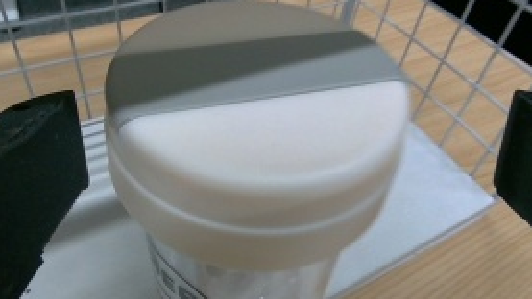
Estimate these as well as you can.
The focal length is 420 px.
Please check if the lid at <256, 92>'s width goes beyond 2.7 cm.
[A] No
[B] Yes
B
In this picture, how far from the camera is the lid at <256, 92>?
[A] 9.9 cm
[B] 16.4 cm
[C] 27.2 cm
A
